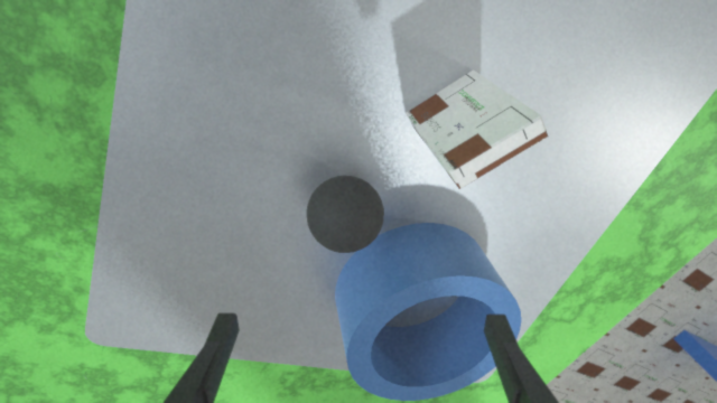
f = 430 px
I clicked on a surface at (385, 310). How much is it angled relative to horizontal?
0°.
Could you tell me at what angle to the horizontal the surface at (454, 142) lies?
90°.
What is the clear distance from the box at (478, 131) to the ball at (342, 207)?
1.3 in.
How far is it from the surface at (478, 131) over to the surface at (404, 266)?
3.4 in.
